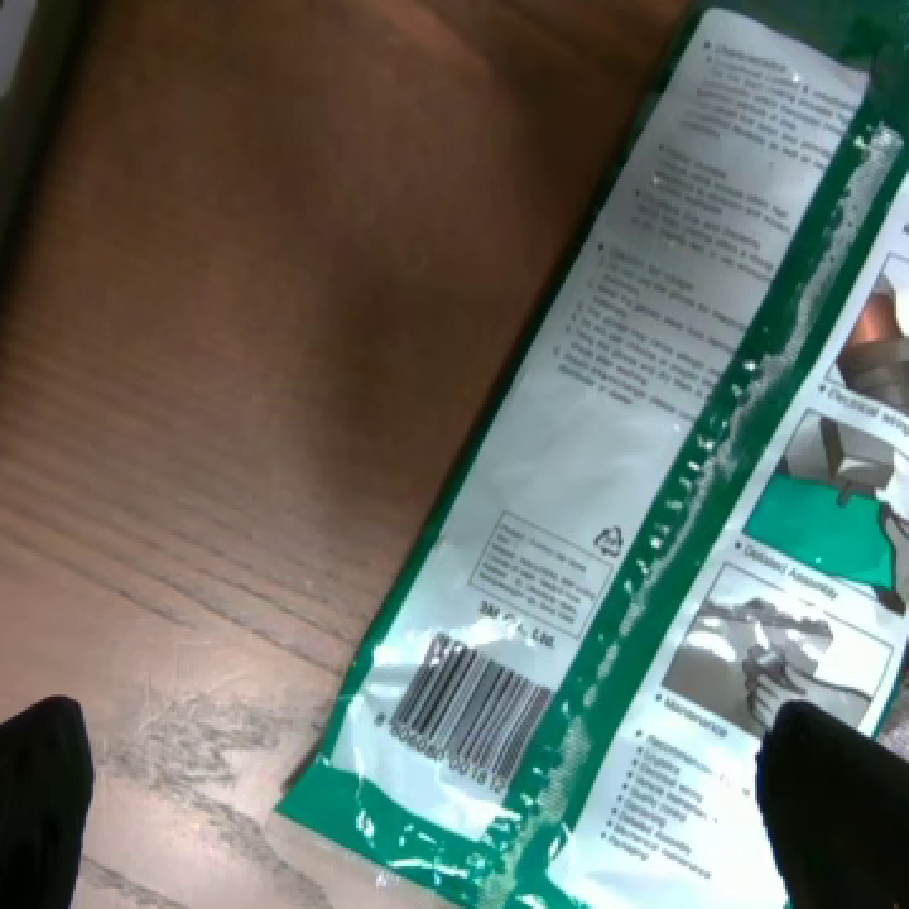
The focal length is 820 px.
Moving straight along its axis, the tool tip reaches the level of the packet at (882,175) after 16.3 cm.
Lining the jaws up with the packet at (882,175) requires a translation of 12.7 cm to the right and 4.3 cm up.
